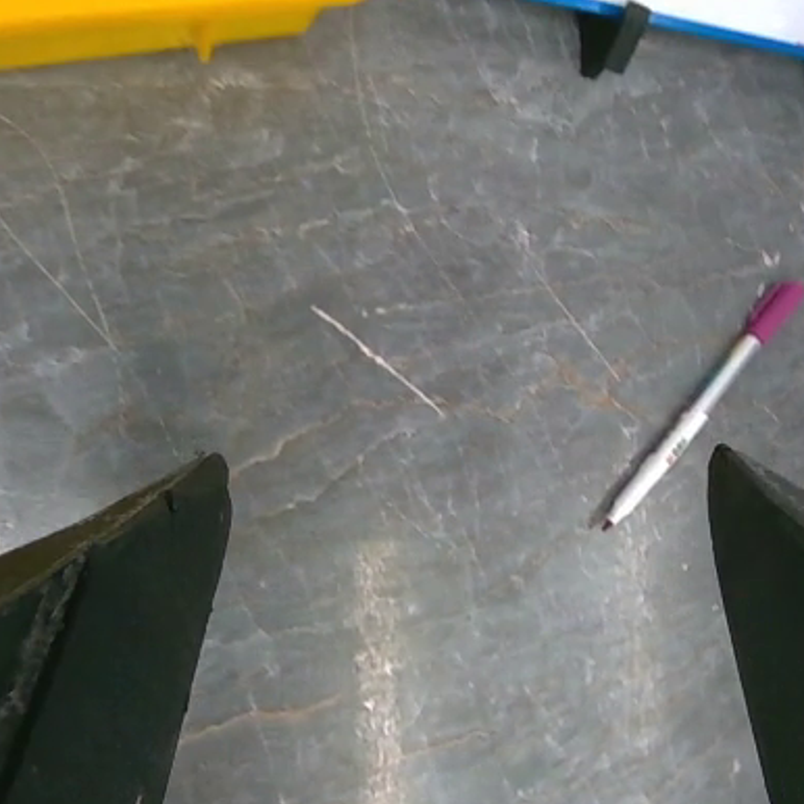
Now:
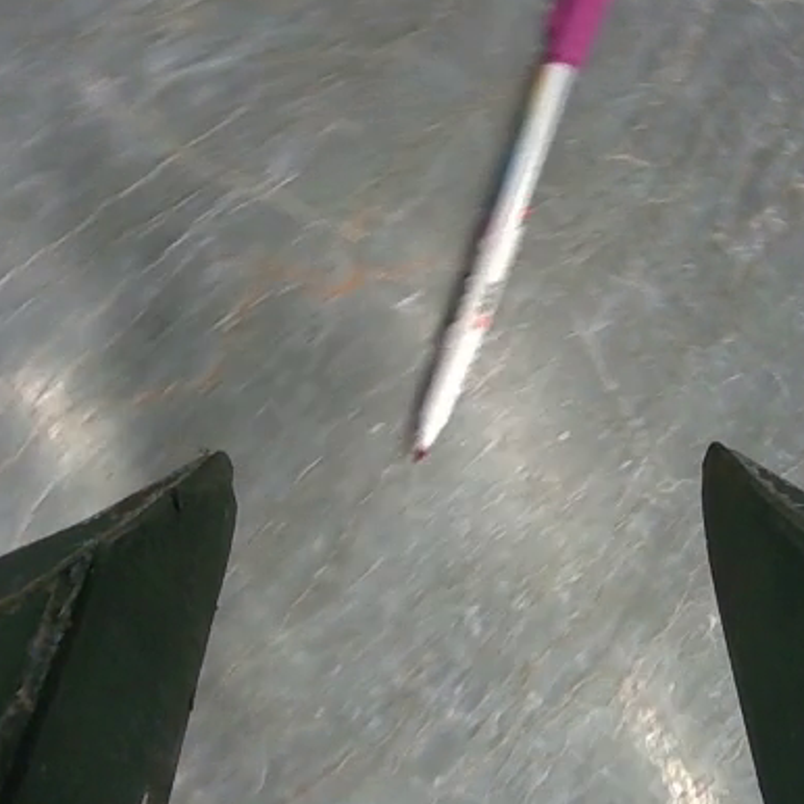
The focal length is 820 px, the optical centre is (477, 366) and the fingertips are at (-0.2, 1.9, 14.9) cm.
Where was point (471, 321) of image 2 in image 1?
[666, 456]
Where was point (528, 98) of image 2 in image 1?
[729, 351]
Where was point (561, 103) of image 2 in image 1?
[745, 361]
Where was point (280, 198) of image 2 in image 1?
[587, 336]
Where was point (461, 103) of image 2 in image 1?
[693, 334]
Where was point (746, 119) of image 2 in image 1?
out of view
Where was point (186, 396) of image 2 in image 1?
[493, 419]
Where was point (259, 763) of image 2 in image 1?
[418, 701]
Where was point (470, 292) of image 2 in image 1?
[670, 438]
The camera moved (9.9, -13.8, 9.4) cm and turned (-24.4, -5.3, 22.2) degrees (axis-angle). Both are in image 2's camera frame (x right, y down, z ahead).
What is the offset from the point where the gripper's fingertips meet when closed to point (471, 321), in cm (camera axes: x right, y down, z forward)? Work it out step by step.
Same point in image 1: (666, 456)
Lens distortion: small
Corrected for the turn = (666, 456) rotated by (24.4, 5.3, -22.2) degrees = (713, -1)
Disparity in y = -1 - 321 = -322 px
Pixels from centre = -1 - 366 = -367 px
Depth = (focal length × move down - pixels from centre × move ahead) / disparity = (820 × (-13.8) - (-367) × 9.4) / (-322) = (-11316 - (-3449.8)) / (-322) = -7866.2 / (-322) = 24.4 cm
Right of the camera = (x - centre x) × depth / focal length = (471 - 477) × 24.4 / 820 = -0.2 cm
Down from the camera = (y - centre y) × depth / focal length = (321 - 366) × 24.4 / 820 = -1.3 cm
From the fingertips = (right, down, depth) - fingertips = (-0.2, -1.3, 24.4) - (-0.2, 1.9, 14.9) = (0.0, -3.2, 9.5) cm
Would closing now pinch that exact spot? no
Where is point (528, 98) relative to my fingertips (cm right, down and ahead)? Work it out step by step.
Same point in image 1: (729, 351)
Lens distortion: small
Corrected for the turn = (729, 351) rotated by (24.4, 5.3, -22.2) degrees = (751, -157)
Disparity in y = -157 - 98 = -255 px
Pixels from centre = -157 - 366 = -523 px
Depth = (focal length × move down - pixels from centre × move ahead) / disparity = (820 × (-13.8) - (-523) × 9.4) / (-255) = (-11316 - (-4916.2)) / (-255) = -6399.8 / (-255) = 25.1 cm
Right of the camera = (x - centre x) × depth / focal length = (528 - 477) × 25.1 / 820 = 1.6 cm
Down from the camera = (y - centre y) × depth / focal length = (98 - 366) × 25.1 / 820 = -8.2 cm
From the fingertips = (right, down, depth) - fingertips = (1.6, -8.2, 25.1) - (-0.2, 1.9, 14.9) = (1.8, -10.1, 10.2) cm
Would closing now pinch that exact spot? no
